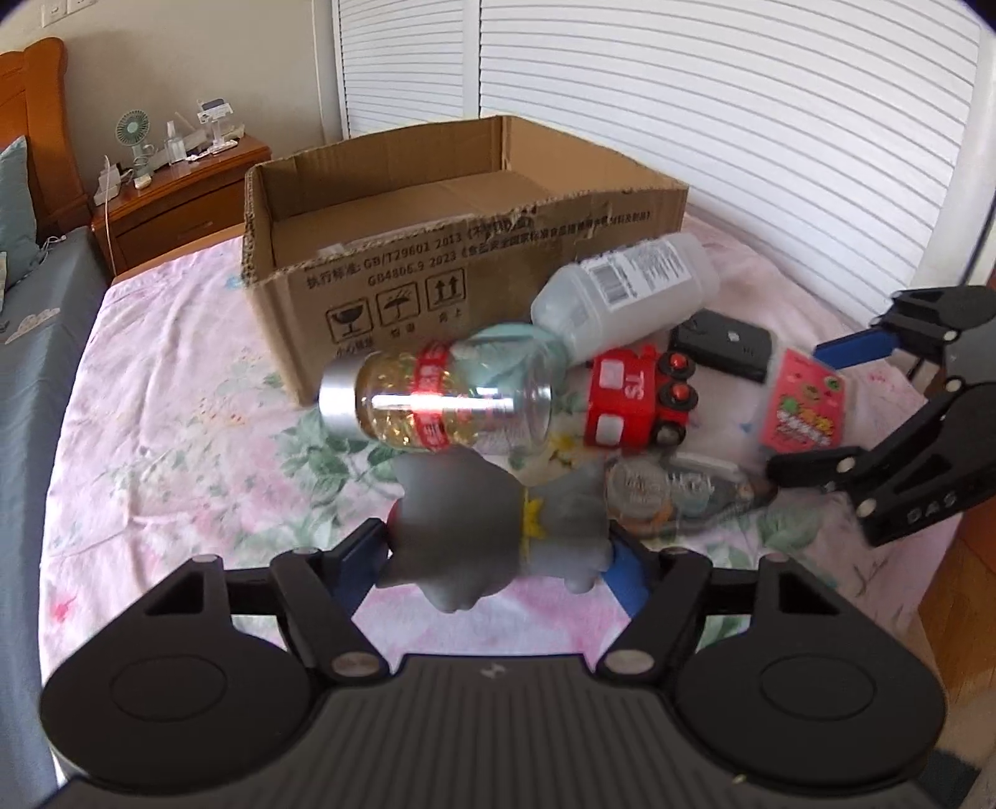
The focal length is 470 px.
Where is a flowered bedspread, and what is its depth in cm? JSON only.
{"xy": [185, 447], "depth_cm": 20.8}
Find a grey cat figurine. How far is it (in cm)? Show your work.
Pixel: (468, 529)
Edges: (388, 523), (611, 546)
Size in pixels = sqrt((611 - 388)^2 + (546 - 523)^2) = 224 px
True size: about 6.4 cm
Distance = focal length * true size / size in pixels = 470 * 6.4 / 224 = 13.4 cm
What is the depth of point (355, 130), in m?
1.213
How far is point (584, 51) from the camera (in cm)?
49.7
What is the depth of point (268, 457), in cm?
20.6
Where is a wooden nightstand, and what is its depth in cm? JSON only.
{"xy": [192, 200], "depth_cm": 83.0}
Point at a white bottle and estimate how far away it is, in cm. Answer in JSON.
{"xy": [614, 299], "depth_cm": 19.7}
